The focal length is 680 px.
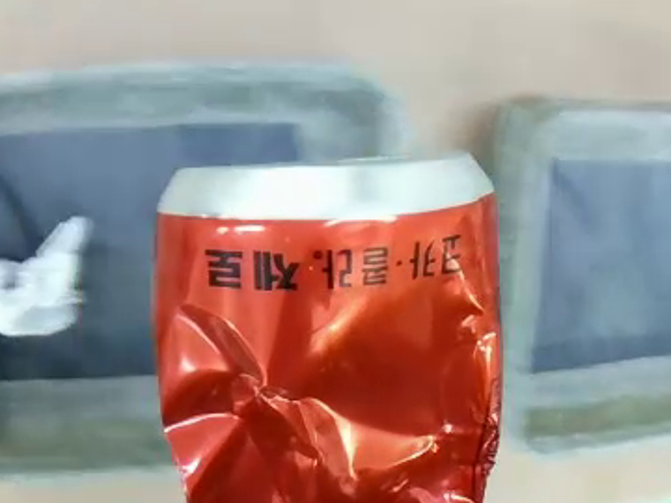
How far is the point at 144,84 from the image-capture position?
347 mm

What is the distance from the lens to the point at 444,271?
99mm

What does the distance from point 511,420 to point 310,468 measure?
1.127 feet

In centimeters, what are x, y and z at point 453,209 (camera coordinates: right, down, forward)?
(1.7, -0.6, 9.8)

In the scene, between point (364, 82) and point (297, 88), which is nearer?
point (364, 82)

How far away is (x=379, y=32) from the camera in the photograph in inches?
16.42

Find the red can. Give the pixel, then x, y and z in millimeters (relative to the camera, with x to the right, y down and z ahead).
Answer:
(327, 436), at (-1, 26, 94)

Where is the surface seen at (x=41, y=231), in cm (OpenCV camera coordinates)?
(-18.3, -1.6, 39.7)

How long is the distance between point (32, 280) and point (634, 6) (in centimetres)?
44.7

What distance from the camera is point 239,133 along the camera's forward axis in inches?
15.99

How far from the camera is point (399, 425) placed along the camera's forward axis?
97 mm

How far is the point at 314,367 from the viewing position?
93 millimetres

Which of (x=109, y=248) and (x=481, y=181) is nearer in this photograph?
(x=481, y=181)

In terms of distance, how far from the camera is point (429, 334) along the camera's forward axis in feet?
0.322

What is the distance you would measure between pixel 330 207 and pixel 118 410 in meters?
0.369

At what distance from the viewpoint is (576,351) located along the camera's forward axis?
0.480 m

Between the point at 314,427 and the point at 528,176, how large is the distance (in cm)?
36.2
